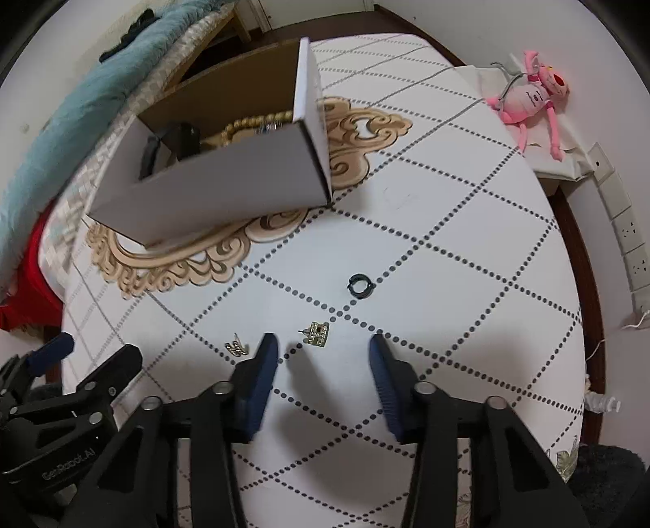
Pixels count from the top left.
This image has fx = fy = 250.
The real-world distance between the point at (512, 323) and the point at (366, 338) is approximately 3.5 inches.
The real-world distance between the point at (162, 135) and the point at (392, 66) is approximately 9.4 inches.
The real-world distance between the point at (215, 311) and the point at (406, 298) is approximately 4.7 inches.
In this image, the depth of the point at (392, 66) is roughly 7.6 inches.
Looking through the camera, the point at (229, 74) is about 5.8 inches away.
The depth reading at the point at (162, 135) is 6.1 inches.
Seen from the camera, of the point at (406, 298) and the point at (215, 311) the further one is the point at (215, 311).
